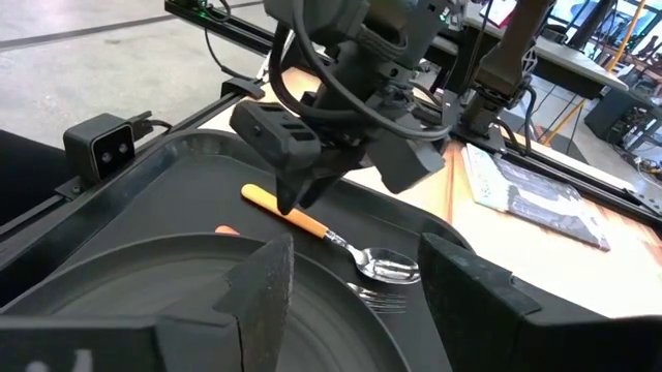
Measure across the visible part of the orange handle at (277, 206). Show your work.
Actual span: about 9.5 cm
Edges: (242, 187), (325, 232)
Span in pixels = sqrt((325 - 242)^2 + (232 - 187)^2) = 94 px
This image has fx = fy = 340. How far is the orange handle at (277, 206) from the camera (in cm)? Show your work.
Distance = focal length * actual span / span in pixels = 340 * 9.5 / 94 = 34.4 cm
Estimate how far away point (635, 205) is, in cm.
61.5
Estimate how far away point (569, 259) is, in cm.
43.7
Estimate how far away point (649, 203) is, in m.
0.623
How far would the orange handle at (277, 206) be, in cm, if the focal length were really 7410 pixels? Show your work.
Distance = focal length * actual span / span in pixels = 7410 * 9.5 / 94 = 748.9 cm
